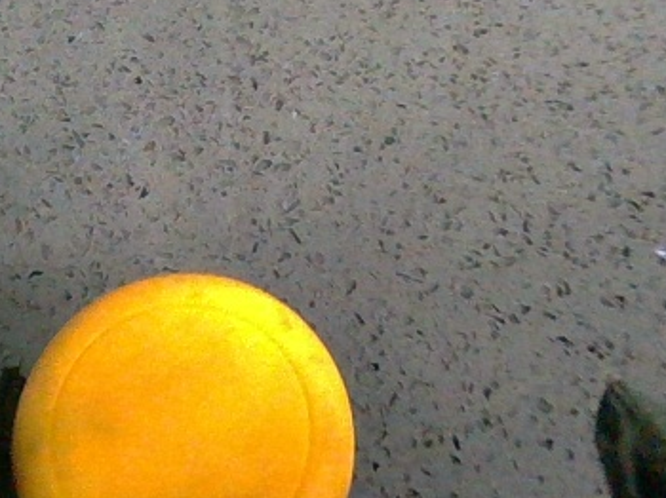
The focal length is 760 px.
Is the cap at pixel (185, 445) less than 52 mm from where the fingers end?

Yes.

